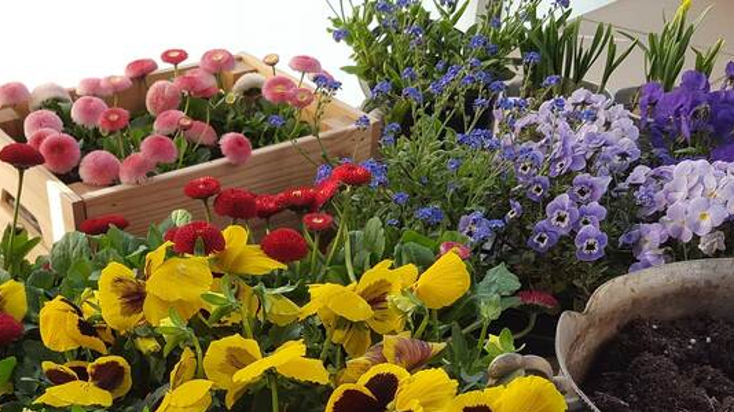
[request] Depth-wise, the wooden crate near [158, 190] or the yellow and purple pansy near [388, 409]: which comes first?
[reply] the yellow and purple pansy
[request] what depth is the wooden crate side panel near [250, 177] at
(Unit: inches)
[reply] around 43.6 inches
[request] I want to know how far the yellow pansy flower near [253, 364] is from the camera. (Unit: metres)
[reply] around 0.716 metres
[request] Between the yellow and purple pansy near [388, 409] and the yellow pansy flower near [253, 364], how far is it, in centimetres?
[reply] around 6.9 centimetres
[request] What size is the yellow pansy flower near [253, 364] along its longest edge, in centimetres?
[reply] around 6.1 centimetres
